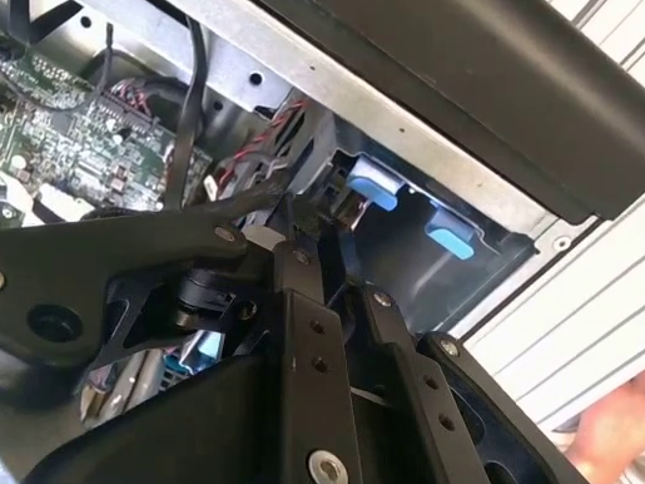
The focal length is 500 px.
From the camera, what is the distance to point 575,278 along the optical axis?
14.59 inches

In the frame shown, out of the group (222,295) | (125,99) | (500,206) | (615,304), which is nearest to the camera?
(222,295)

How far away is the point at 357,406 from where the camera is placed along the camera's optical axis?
0.286 feet

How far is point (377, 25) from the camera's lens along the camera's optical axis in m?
0.116

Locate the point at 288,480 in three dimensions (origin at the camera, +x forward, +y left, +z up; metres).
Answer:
(0.059, 0.004, -0.029)

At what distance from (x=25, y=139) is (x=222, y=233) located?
238 mm

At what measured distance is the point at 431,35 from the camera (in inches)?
4.65

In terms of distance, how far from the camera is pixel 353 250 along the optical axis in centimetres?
14.7

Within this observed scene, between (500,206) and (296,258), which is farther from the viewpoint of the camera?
(500,206)

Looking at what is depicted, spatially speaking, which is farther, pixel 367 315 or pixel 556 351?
pixel 556 351

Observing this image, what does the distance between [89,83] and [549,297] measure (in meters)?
0.345

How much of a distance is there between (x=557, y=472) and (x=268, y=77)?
0.158 m

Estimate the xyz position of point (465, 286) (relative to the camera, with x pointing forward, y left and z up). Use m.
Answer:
(0.181, -0.051, -0.016)

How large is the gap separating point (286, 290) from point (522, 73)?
8.0 cm

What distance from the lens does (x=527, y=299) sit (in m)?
0.381

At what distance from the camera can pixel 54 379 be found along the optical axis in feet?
0.206

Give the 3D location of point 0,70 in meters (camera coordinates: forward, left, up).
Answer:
(0.261, 0.176, 0.094)

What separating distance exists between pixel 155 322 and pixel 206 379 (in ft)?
0.095

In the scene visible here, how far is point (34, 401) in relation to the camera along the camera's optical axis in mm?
64

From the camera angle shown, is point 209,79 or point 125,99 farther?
point 125,99

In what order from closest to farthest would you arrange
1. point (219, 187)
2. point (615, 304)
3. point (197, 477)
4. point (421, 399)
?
point (197, 477)
point (421, 399)
point (219, 187)
point (615, 304)

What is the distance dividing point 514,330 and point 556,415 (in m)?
0.121

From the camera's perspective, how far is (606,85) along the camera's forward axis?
130mm
